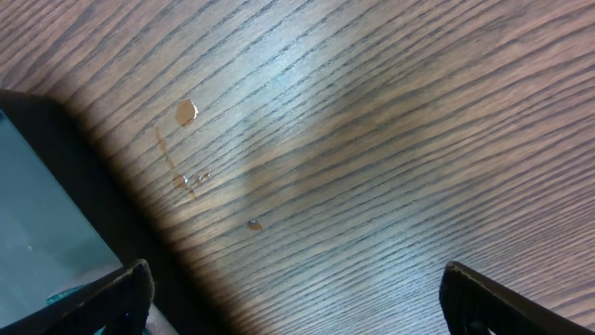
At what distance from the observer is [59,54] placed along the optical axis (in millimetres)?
171

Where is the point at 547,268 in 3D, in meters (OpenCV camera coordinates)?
(0.152, 0.061, 0.180)

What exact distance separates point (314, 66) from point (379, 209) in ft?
0.295

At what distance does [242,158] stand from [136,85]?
0.241 ft

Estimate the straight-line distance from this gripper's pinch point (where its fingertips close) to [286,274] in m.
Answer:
0.105

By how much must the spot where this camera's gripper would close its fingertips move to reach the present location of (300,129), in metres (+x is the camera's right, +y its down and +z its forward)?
(0.004, -0.055, 0.076)

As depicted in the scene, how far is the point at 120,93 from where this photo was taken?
17.4 centimetres

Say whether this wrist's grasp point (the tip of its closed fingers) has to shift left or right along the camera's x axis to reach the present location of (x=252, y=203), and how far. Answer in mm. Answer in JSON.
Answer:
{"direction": "left", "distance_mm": 26}

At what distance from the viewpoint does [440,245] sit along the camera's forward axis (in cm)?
18.1

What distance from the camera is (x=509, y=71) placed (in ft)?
0.507

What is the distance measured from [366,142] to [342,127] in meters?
0.016

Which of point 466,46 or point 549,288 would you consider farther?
point 549,288

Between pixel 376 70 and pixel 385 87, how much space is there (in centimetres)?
1.0

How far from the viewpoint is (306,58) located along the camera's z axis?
16.1 centimetres

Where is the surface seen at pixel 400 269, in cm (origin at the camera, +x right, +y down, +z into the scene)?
(6.6, 6.4, 18.7)

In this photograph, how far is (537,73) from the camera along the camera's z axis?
0.505 feet

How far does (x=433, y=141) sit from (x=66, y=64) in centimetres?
21.3

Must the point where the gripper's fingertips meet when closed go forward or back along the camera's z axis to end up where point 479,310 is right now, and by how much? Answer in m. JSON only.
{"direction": "back", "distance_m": 0.019}

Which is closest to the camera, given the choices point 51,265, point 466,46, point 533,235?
point 466,46

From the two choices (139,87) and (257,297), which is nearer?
(139,87)

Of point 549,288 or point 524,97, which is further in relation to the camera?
point 549,288

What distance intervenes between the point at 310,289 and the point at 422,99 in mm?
134

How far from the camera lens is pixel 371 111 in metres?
0.165

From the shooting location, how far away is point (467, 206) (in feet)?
0.570

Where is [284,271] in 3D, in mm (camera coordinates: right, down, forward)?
(-7, 67, 193)

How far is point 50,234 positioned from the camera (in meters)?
0.196

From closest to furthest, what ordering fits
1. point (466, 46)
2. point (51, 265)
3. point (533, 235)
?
point (466, 46), point (533, 235), point (51, 265)
